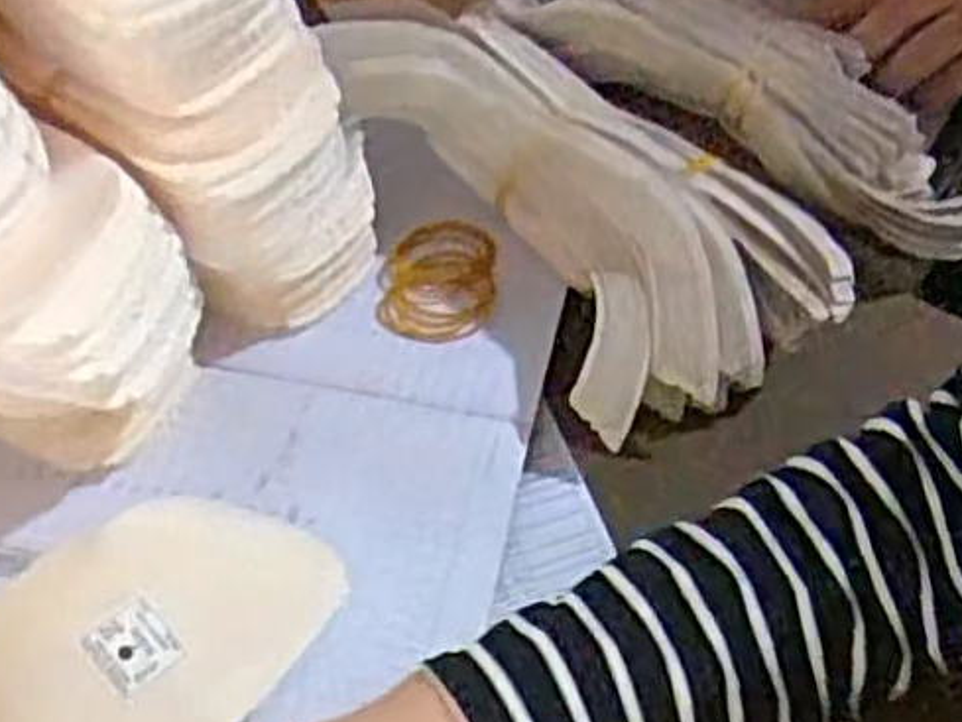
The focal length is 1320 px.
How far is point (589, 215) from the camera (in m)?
0.528
